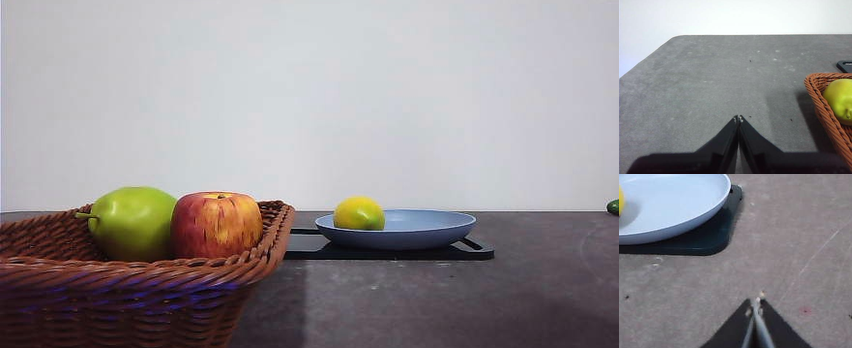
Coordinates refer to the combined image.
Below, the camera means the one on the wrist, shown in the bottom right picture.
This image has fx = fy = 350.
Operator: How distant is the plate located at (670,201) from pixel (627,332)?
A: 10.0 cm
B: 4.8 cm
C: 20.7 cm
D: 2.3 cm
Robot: C
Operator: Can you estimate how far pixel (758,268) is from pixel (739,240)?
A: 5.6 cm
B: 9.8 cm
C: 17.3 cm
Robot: A
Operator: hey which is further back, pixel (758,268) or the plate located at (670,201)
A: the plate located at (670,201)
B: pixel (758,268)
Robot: A
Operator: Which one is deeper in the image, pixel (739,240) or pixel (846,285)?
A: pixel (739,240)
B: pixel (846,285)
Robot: A
